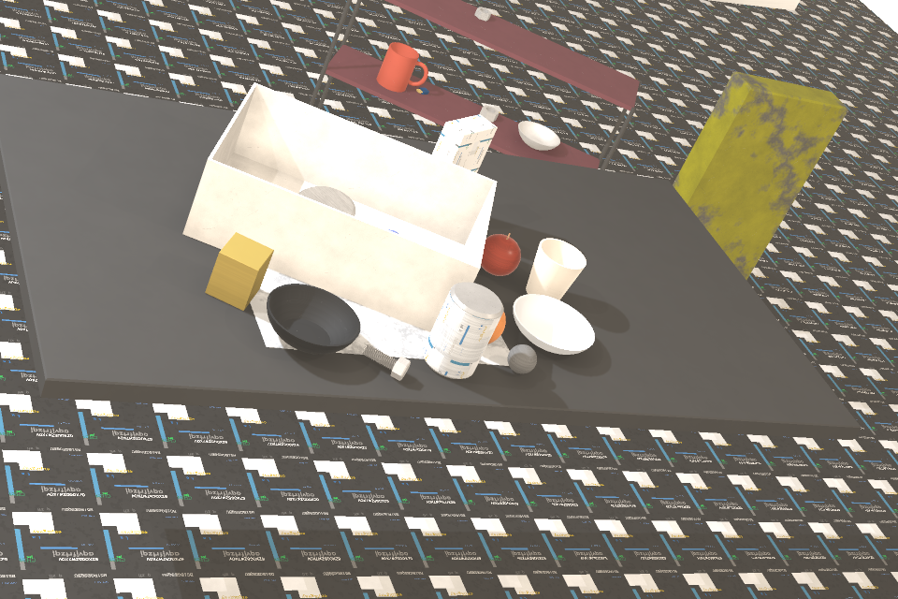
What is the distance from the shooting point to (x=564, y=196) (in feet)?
7.91

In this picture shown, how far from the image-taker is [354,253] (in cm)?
187.2

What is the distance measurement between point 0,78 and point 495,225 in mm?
770

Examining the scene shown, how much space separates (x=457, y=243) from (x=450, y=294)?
0.33 metres

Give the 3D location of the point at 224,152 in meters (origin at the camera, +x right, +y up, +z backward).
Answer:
(-0.311, 0.205, -1.971)

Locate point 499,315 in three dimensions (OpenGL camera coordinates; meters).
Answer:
(0.065, -0.021, -1.813)

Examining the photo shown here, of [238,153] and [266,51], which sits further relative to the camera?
[266,51]

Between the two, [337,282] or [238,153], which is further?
[238,153]

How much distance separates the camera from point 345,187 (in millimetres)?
2113

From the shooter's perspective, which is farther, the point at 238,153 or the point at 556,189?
the point at 556,189

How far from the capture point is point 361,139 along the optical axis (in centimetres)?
207.0

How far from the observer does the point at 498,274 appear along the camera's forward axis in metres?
2.09

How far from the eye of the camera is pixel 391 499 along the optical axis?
113.71 inches

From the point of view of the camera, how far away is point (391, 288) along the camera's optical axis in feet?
6.21

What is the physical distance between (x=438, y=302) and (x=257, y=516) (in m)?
0.97

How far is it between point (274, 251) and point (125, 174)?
9.78 inches

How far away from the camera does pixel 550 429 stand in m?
3.30
